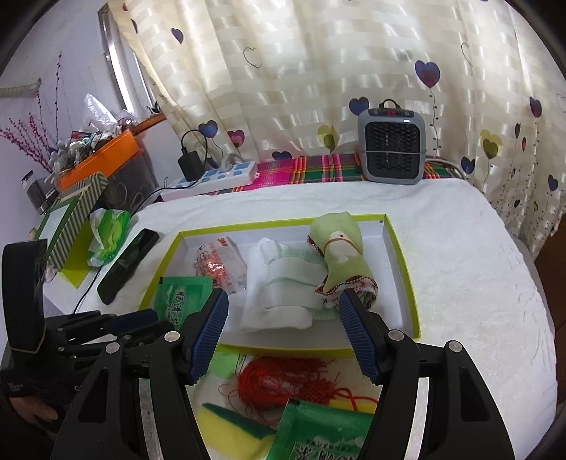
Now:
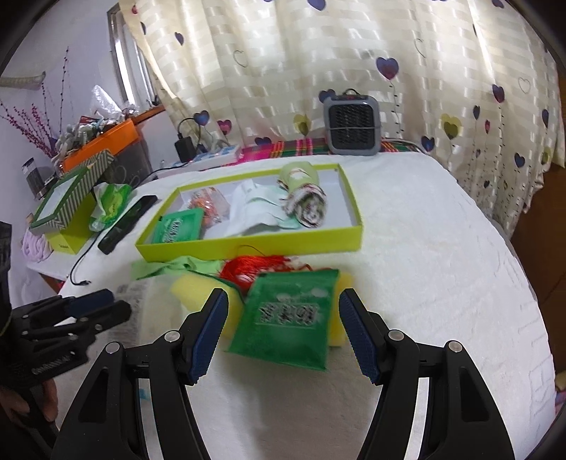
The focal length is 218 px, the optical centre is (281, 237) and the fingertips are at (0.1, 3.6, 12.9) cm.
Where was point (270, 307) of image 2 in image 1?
[305, 448]
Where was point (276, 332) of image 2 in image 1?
out of view
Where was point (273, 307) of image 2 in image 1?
[309, 450]
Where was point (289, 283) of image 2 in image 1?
[328, 424]
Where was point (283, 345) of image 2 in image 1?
out of view
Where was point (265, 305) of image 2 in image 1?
[299, 446]
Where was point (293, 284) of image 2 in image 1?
[333, 426]
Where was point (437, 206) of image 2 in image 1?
[489, 270]
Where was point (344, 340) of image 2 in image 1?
out of view
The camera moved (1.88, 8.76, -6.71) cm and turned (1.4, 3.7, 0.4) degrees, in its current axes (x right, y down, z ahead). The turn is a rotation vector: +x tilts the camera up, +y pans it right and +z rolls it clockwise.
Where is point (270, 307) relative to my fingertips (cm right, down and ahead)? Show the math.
Same point in image 1: (305, 448)
Lens distortion: too large to triangulate
Depth by eye ≈ 15.4 cm
Right of the camera ≈ -0.8 cm
Down from the camera ≈ 5.1 cm
From the fingertips = (right, down, depth) - fingertips = (-0.8, 5.1, 15.4) - (0.1, 3.6, 12.9) = (-0.9, 1.5, 2.5) cm
Would the fingertips close on that exact spot? no
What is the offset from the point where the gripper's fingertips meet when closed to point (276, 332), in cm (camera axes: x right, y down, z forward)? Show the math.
Same point in image 1: out of view, so can't triangulate
Depth by eye ≈ 13.6 cm
Right of the camera ≈ -0.4 cm
Down from the camera ≈ 6.4 cm
From the fingertips = (right, down, depth) - fingertips = (-0.4, 6.4, 13.6) - (0.1, 3.6, 12.9) = (-0.5, 2.8, 0.7) cm
Would the fingertips close on that exact spot? no
